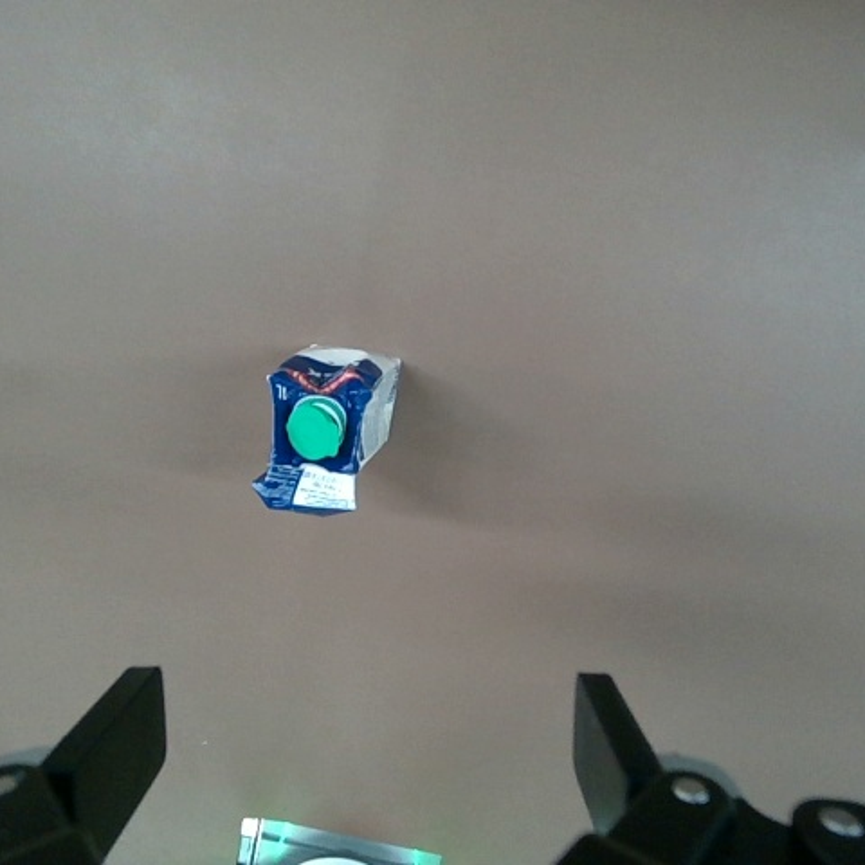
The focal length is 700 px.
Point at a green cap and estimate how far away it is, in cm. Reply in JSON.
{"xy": [316, 427], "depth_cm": 38.1}
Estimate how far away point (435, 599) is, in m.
0.62
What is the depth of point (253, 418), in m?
0.59
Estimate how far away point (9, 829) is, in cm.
9.7
